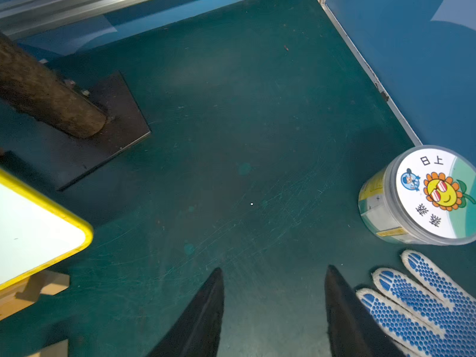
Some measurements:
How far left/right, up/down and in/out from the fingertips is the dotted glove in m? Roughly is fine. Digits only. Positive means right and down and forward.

0.17, 0.14, 0.06

